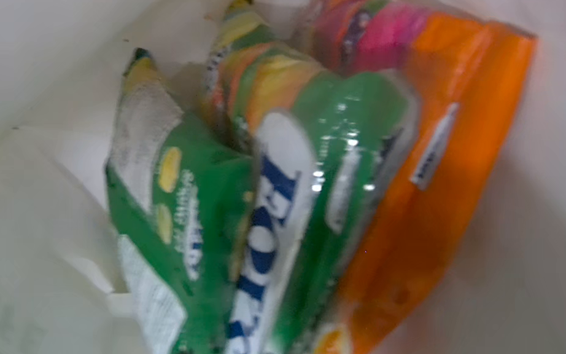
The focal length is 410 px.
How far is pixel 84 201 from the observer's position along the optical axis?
0.817 ft

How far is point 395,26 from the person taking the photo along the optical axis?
5.10 inches

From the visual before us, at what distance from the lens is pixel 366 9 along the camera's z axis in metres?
0.140

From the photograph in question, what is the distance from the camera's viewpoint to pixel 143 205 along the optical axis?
0.176 meters

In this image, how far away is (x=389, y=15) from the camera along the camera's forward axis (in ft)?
0.431

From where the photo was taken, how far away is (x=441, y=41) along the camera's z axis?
127 mm

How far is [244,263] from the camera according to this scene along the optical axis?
129 mm

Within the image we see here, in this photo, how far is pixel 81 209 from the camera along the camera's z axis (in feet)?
0.803

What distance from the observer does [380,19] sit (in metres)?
0.133
